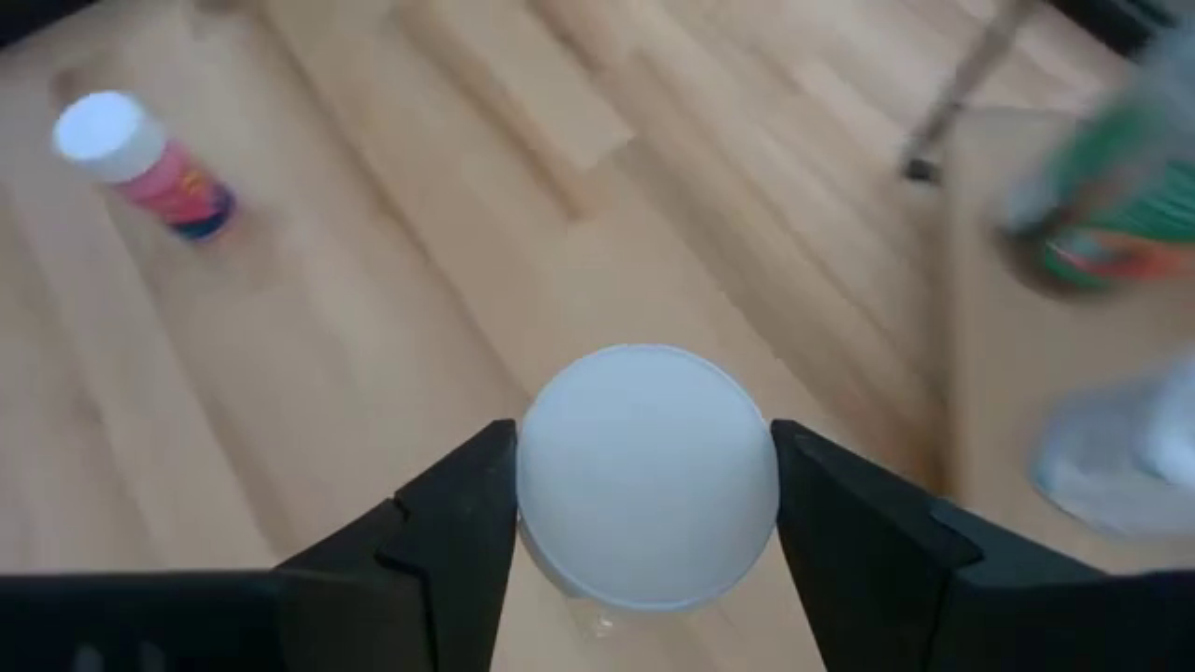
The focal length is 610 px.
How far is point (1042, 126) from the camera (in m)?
0.281
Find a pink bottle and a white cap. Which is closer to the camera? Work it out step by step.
Pink bottle: at (114, 140), depth ≈ 26.9 cm
White cap: at (648, 486), depth ≈ 9.8 cm
Comparison: 9.8 < 26.9
Closer to the camera: white cap
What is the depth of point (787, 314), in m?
0.305
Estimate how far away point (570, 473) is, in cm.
9.9
